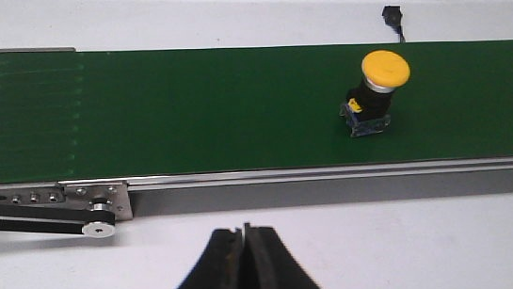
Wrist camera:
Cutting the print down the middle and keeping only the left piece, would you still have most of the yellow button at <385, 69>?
no
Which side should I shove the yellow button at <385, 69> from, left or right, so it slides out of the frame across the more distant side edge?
right
